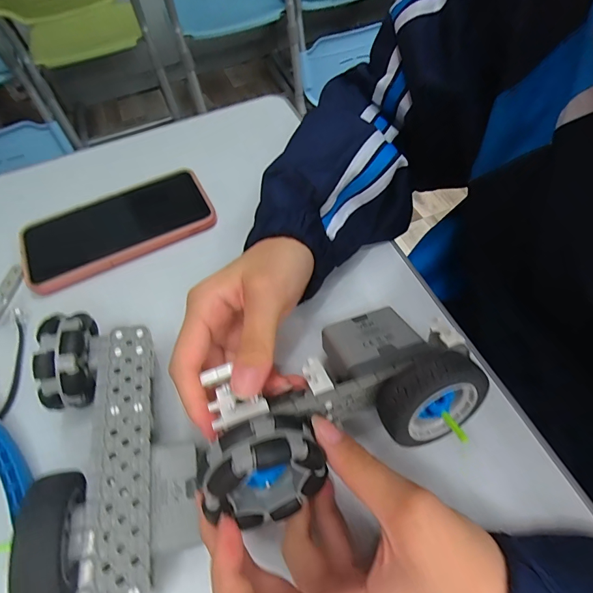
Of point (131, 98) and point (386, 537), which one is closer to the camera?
point (386, 537)

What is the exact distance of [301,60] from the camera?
1326 millimetres

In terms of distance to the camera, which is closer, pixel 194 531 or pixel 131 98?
pixel 194 531

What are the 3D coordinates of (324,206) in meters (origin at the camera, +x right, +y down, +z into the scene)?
(0.019, -0.060, 0.248)

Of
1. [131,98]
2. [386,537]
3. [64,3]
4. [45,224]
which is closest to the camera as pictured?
[386,537]

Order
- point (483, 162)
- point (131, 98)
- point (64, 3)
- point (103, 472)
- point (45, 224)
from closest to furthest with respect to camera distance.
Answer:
point (103, 472)
point (483, 162)
point (45, 224)
point (64, 3)
point (131, 98)

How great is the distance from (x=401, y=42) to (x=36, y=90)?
135.0 cm

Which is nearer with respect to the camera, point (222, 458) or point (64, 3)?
point (222, 458)

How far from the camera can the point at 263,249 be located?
0.234 metres

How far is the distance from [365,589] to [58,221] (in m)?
0.374

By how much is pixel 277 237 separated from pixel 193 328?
3.02 inches

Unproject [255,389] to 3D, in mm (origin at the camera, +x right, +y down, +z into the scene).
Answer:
(-22, 50, 200)

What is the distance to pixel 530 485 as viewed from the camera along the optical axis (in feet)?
0.700

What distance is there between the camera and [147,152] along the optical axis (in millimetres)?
459

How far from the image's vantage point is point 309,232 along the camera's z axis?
0.243m

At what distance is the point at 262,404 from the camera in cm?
20.2

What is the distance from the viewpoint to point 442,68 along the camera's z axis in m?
0.279

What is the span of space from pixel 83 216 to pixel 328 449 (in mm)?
321

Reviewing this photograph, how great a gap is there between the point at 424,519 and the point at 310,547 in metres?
0.065

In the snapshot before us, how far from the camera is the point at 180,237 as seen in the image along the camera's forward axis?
1.095ft

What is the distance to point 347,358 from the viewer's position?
0.747 ft

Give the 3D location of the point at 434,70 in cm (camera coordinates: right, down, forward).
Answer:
(10.4, -17.0, 28.4)

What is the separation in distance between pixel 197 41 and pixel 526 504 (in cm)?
144.7
